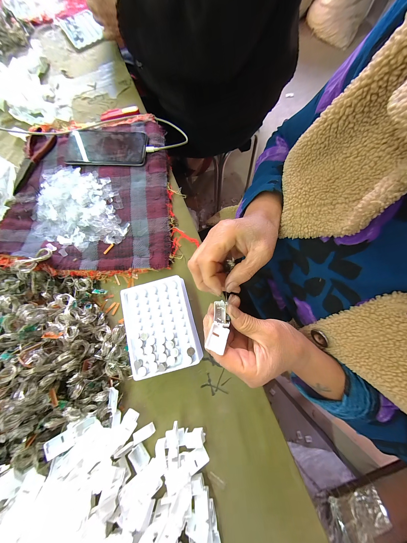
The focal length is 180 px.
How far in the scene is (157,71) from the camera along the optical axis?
44.3 centimetres

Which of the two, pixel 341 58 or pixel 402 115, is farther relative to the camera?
pixel 341 58

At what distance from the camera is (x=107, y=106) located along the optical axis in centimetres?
41.4

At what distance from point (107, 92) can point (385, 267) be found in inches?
24.98

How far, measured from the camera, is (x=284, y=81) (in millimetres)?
559

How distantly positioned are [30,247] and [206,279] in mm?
315

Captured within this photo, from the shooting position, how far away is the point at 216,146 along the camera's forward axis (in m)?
0.662

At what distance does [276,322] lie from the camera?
19.8cm

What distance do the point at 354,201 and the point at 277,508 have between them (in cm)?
38.2

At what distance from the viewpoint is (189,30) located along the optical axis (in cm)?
33.5

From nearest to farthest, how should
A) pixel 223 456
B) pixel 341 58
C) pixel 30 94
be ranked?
1. pixel 223 456
2. pixel 30 94
3. pixel 341 58

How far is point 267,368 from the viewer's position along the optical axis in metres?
0.179

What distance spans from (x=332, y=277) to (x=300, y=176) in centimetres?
12.7

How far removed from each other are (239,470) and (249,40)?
781 mm

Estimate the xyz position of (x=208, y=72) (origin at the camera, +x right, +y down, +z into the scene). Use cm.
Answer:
(1.1, -47.4, 42.2)

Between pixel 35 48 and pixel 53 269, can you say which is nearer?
pixel 53 269

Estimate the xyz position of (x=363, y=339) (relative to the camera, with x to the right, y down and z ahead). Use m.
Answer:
(0.172, 0.073, 0.191)

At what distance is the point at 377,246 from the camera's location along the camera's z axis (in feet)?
0.564

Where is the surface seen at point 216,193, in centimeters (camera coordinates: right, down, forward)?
(7.7, -45.3, 103.5)

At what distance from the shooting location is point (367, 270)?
7.13 inches

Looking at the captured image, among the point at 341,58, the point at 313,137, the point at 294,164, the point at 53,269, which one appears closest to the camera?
the point at 313,137

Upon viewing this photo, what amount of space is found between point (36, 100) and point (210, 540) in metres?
0.846

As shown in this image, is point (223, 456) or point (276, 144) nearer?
point (223, 456)
